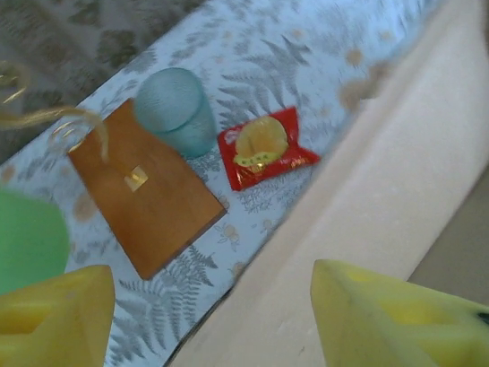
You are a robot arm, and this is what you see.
1. For someone facing the camera, would it be right to tell them the red snack packet near (265, 147) is on their right compared to the teal cup?
no
2. If the teal cup and the red snack packet near (265, 147) were packed in a box in reverse order from how the photo shows them, which side would the red snack packet near (265, 147) be on, left or right?
left
